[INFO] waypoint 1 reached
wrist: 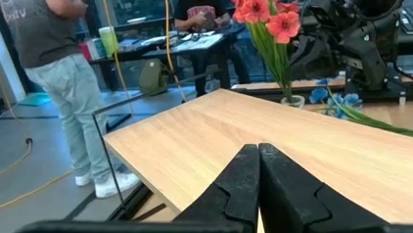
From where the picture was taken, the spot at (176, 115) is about 44 centimeters away.
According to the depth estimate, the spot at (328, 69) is 48 centimeters from the camera.
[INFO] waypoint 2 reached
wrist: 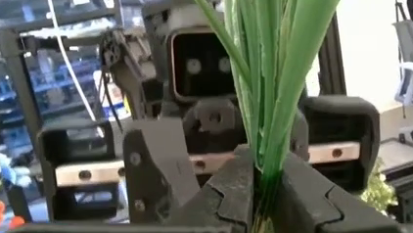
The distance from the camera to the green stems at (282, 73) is 9 centimeters.
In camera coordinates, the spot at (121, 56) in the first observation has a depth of 228 centimeters.
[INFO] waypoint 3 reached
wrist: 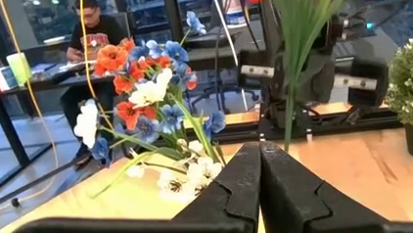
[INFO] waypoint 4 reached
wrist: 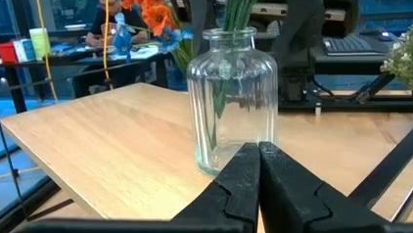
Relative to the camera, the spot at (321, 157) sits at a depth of 54 centimeters.
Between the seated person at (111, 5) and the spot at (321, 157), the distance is 279 centimeters.
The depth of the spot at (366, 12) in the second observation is 280 centimeters.
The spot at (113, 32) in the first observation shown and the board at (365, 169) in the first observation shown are 232 centimeters apart.
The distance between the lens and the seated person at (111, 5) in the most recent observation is 288 centimeters.
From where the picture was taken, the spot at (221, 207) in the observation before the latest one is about 6 centimeters away.
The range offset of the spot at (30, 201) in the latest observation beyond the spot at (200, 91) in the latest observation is 24 centimeters.
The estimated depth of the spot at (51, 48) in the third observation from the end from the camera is 96 centimeters.
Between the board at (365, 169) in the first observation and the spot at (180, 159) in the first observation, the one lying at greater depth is the spot at (180, 159) in the first observation.
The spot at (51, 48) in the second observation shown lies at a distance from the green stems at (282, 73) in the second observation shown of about 102 centimeters.
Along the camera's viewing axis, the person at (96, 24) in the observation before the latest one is 278 centimeters out.
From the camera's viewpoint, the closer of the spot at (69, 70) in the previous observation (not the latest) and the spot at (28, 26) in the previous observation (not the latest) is the spot at (69, 70) in the previous observation (not the latest).
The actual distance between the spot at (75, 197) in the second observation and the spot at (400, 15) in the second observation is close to 317 centimeters.
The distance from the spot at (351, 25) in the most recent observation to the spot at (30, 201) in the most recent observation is 46 centimeters.
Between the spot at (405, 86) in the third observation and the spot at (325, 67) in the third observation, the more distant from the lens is the spot at (405, 86) in the third observation.
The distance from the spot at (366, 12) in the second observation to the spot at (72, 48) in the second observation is 272 centimeters.
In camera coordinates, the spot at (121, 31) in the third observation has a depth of 282 centimeters.
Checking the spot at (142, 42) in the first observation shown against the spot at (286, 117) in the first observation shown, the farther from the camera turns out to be the spot at (142, 42) in the first observation shown.
